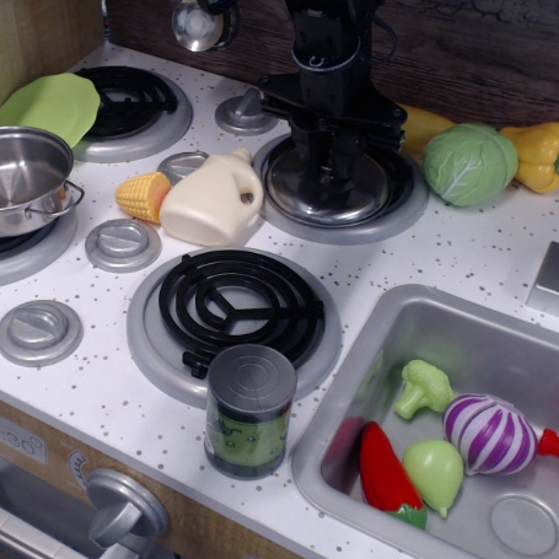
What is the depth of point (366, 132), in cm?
49.1
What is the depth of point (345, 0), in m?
0.42
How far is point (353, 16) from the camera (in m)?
0.41
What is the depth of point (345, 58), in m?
0.44
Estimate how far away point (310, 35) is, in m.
0.44
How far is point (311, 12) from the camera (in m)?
0.42
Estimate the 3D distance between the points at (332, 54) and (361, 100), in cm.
5.1
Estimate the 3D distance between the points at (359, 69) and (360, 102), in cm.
2.1
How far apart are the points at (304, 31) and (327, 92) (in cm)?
4.7
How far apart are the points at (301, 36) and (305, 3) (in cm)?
2.2
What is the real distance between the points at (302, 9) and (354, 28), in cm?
3.2
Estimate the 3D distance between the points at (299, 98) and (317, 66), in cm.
5.1
